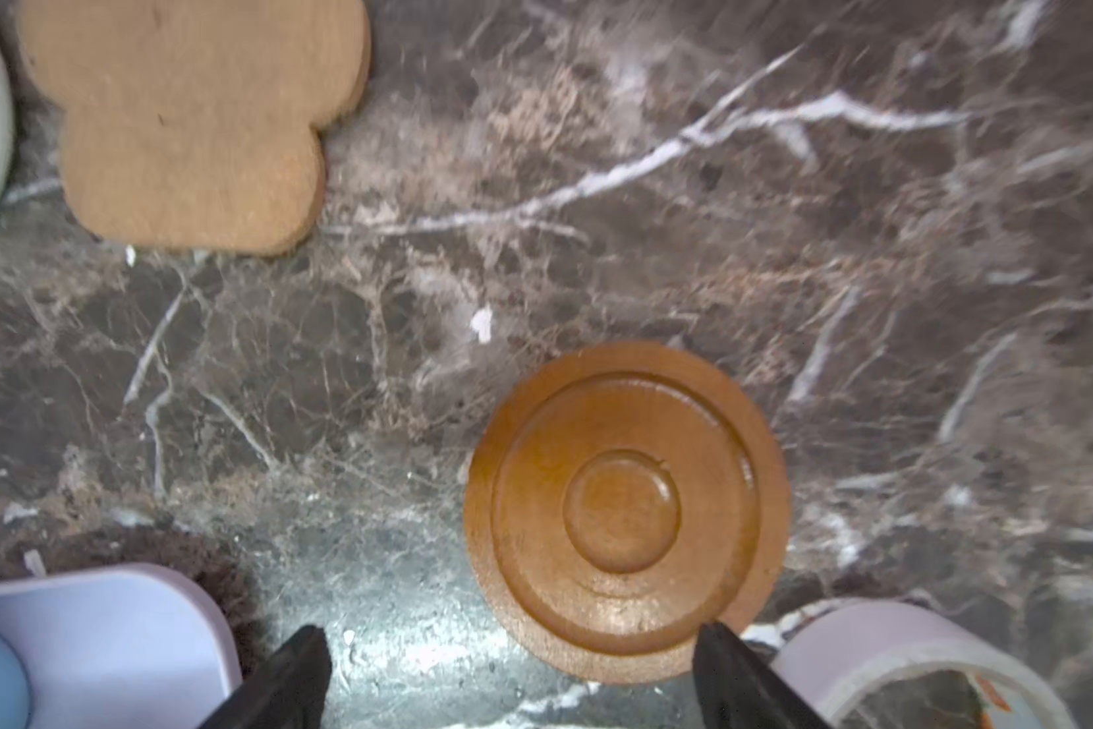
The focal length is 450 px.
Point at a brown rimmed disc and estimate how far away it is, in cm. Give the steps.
Position in the image: (628, 501)
Endpoints: (493, 608), (759, 411)
Apparent size = √((759 − 493)² + (608 − 411)²) = 331 px
Physical size ≈ 10.9 cm
Depth = focal length × physical size / apparent size = 450 × 10.9 / 331 = 14.8 cm
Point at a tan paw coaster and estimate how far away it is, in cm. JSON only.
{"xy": [197, 91], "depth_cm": 14.9}
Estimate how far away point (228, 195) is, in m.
0.150
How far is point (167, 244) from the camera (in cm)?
15.3
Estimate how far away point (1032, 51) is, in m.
0.147
